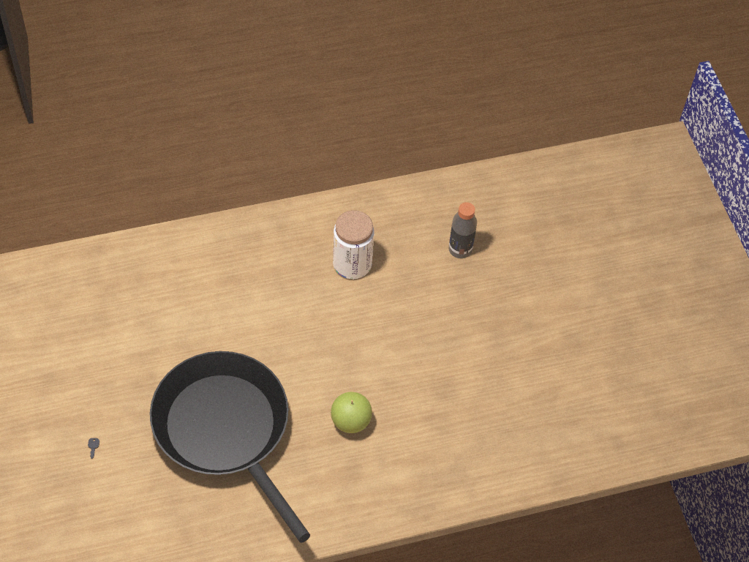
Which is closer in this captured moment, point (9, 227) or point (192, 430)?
point (192, 430)

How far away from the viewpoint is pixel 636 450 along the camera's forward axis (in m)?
2.563

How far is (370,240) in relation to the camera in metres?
2.644

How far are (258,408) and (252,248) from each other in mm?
343

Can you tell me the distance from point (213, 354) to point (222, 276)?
0.645 feet

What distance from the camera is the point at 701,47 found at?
4216 millimetres

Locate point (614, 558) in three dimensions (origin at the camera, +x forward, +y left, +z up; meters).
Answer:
(3.363, -0.555, -0.643)

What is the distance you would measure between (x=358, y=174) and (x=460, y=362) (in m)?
1.366

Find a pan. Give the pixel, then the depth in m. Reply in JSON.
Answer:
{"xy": [224, 420], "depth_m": 2.557}

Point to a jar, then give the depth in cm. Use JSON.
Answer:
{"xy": [353, 244], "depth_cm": 263.3}

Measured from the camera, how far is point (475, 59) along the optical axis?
163.63 inches

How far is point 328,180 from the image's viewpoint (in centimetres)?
390.8

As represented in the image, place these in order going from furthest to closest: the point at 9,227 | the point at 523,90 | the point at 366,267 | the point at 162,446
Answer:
the point at 523,90, the point at 9,227, the point at 366,267, the point at 162,446

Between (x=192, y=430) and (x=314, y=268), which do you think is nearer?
(x=192, y=430)

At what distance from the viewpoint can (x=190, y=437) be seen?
253.6 cm

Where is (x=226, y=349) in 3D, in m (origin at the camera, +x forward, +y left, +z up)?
(2.638, 0.269, -0.124)

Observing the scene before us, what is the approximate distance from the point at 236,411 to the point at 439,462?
1.213 feet

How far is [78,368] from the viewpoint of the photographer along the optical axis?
102.57 inches

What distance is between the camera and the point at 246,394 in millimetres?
2587
